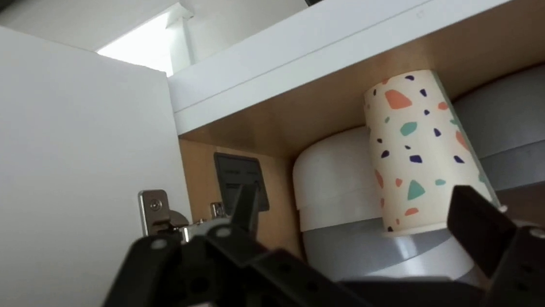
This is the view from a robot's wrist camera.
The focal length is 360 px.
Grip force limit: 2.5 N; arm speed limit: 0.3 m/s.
Camera-to-spot at (127, 281) range (metres)?
0.09 m
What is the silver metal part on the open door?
Hinge
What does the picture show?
A black gripper reaches into an open white cabinet holding a cream cup with colourful speckles and some grey and white rounded items.
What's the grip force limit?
The grip force limit is 2.5 N.
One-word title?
Cupboard
